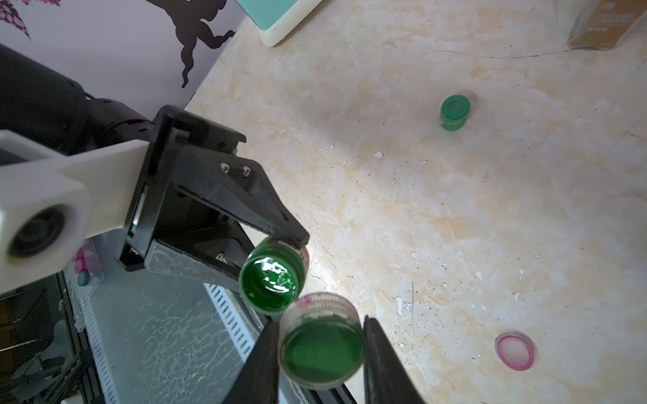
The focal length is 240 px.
Q: how far away is the spot at pixel (335, 329) from the camera in this shot
Report lengths in cm.
A: 8.6
Q: How far away from the viewer does the round ribbed translucent lid at (323, 353) sit in cm?
A: 8.7
Q: Which is further off, the spot at pixel (393, 321) or the spot at pixel (49, 152)?
A: spot at pixel (393, 321)
Q: camera to the spot at pixel (135, 333) distance pls
Report lengths in cm.
A: 53.2
Q: What's the depth of the spot at pixel (61, 379) in this frame in cm?
A: 59.1
Q: depth from camera for the spot at pixel (557, 147)
Report lengths in cm.
A: 29.2
Q: Distance between the round ribbed translucent lid at (323, 353) and the spot at pixel (135, 333) please
Report lengths in cm.
A: 65.4
Q: What's the camera depth reading for the spot at pixel (454, 136) in cm?
A: 33.7
